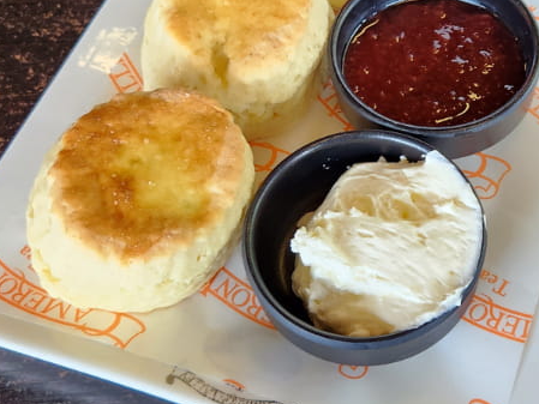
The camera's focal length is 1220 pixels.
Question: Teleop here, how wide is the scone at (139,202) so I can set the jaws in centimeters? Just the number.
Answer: 6.6

